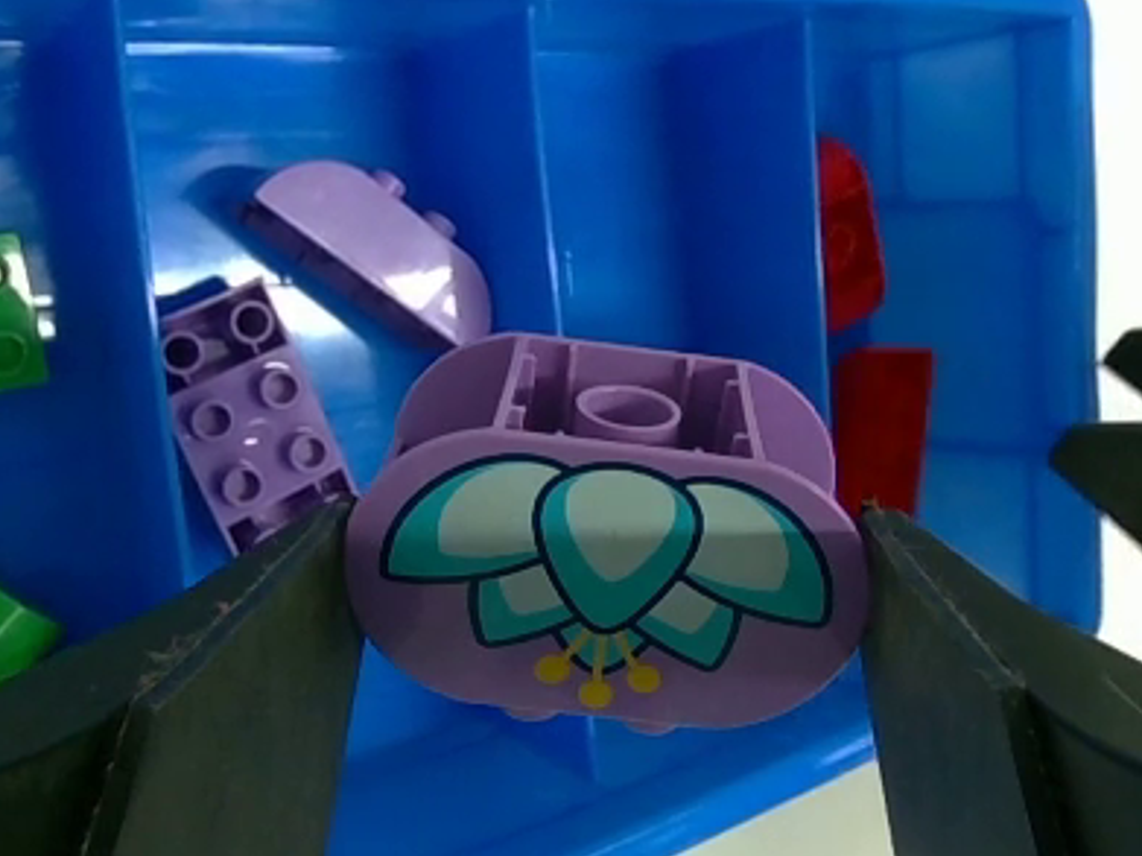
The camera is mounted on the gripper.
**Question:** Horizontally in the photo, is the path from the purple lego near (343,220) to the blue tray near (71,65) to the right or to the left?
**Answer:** left

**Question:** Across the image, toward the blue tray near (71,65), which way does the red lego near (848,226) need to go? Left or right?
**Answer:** left

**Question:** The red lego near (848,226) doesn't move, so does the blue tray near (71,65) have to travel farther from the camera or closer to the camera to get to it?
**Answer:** farther

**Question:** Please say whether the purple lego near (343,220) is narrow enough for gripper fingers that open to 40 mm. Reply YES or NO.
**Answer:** YES

